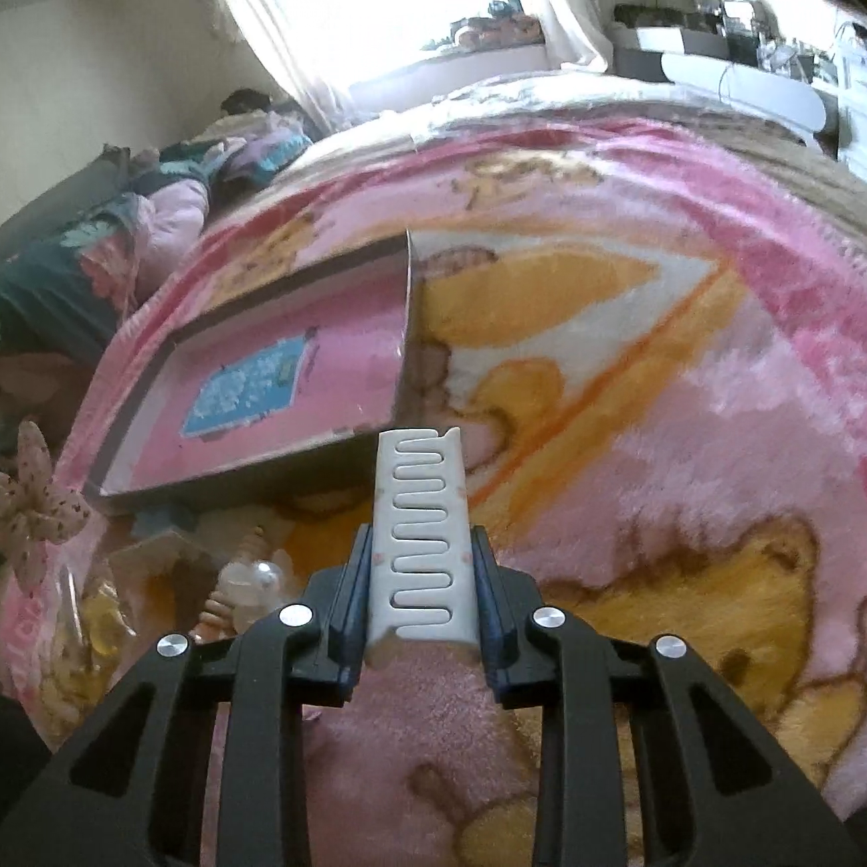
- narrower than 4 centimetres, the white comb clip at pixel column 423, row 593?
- Yes
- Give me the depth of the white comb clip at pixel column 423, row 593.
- 3.6 inches or so.
